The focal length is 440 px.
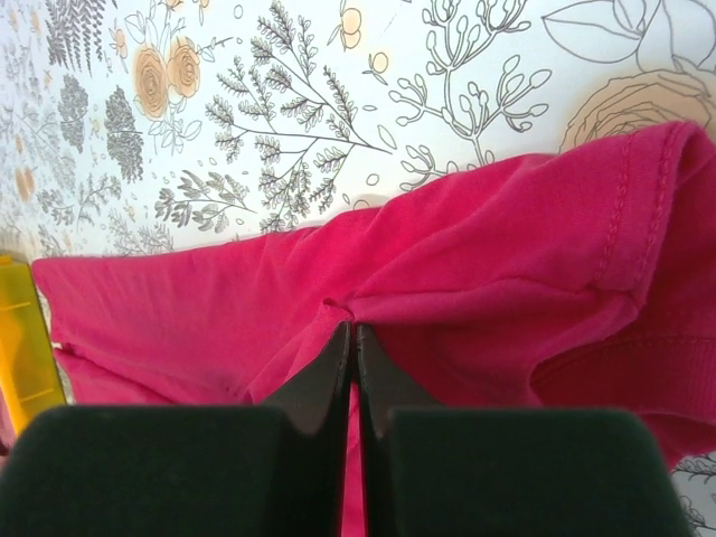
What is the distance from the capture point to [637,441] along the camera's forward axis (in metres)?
0.03

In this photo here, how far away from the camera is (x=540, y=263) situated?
11.4cm

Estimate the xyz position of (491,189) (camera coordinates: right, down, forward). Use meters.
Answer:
(0.040, -0.025, 0.131)

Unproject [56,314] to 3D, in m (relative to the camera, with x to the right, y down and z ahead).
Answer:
(-0.344, 0.047, 0.496)

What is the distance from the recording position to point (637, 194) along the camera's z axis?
0.324 ft

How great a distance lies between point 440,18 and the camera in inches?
5.42

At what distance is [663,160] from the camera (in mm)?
95

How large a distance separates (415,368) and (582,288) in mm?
59

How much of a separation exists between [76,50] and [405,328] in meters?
0.34

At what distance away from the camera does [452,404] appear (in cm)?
14.3

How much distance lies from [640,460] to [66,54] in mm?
428

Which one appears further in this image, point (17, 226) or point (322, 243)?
point (17, 226)

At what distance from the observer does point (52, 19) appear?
1.101ft

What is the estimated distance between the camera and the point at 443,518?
0.03 metres

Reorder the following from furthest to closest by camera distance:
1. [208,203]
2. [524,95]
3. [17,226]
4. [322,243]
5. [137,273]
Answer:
[17,226] > [137,273] > [208,203] > [322,243] > [524,95]

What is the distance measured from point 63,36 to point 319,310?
1.049 feet

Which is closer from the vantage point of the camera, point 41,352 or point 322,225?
point 322,225
